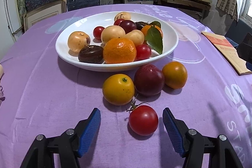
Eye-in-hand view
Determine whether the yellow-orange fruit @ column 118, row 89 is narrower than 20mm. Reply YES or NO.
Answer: NO
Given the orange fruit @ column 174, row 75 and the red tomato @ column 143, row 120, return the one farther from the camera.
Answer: orange fruit
